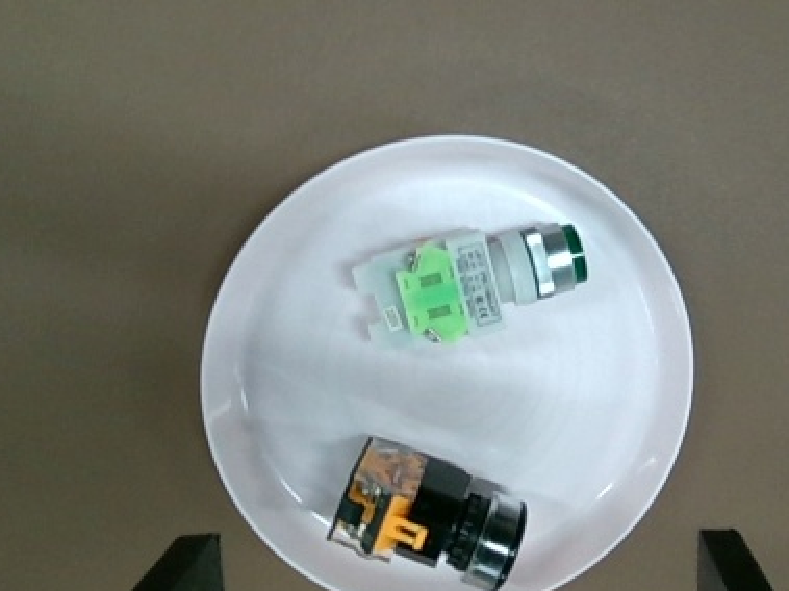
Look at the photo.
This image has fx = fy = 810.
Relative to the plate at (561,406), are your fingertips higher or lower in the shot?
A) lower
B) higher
A
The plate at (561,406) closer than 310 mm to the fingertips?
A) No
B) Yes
B
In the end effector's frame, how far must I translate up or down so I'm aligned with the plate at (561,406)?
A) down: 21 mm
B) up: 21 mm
A
